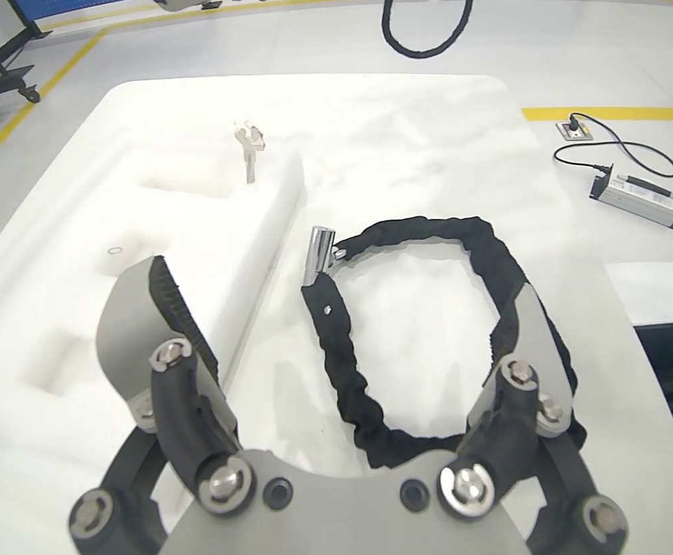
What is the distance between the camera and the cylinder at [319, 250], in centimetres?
26.2 cm

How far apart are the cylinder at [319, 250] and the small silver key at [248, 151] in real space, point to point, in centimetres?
11.6 cm

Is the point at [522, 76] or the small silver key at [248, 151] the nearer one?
The small silver key at [248, 151]

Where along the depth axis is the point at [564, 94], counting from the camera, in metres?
1.401 m

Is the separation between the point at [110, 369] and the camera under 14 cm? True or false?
True

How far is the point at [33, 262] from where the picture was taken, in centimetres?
26.1 cm

